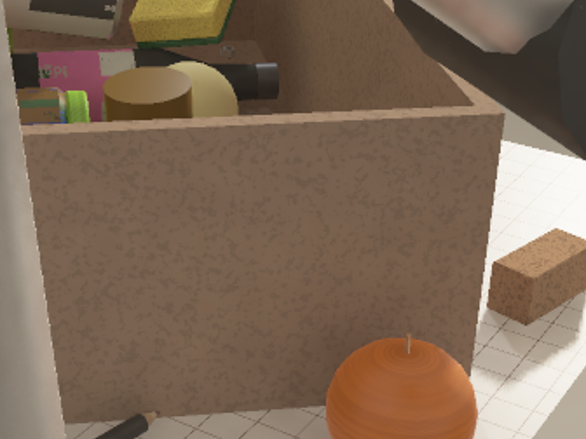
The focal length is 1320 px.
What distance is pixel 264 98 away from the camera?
1072 millimetres

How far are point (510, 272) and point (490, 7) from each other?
42.4 centimetres

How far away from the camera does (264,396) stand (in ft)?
2.36

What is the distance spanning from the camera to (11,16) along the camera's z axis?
0.95m

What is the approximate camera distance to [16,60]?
1.02 metres

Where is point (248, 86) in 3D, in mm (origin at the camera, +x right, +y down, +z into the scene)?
(-36, -107, 1060)

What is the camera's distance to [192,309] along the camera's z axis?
0.69 m

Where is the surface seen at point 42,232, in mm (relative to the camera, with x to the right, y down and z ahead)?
(-124, 6, 648)

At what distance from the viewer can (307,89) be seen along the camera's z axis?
1.05 meters

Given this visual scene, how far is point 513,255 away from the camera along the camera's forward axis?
2.720ft

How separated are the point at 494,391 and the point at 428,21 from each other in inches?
12.38

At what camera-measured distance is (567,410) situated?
208.4cm

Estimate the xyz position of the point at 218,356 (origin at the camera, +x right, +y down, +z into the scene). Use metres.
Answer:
(-0.039, 0.073, 0.702)

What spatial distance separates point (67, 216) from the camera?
64.6cm
